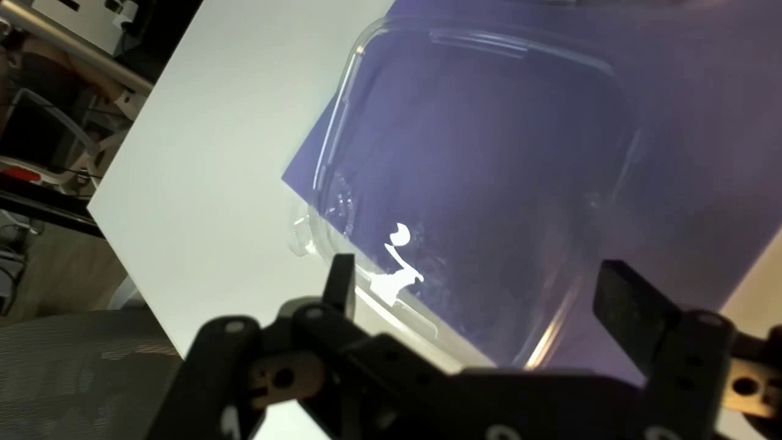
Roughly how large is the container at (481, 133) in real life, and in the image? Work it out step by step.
Actual span ≈ 18.0 cm
Edges: (421, 337), (512, 28)
Span in the image = √((512 − 421)² + (337 − 28)²) = 322 px
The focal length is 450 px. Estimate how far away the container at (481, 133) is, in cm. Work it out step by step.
Depth = focal length × actual span / span in the image = 450 × 18.0 / 322 = 25.2 cm
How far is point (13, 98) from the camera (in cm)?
152.4
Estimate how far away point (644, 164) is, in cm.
19.1
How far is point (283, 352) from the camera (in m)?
0.111
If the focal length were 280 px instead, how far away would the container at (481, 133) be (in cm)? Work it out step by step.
Depth = focal length × actual span / span in the image = 280 × 18.0 / 322 = 15.7 cm
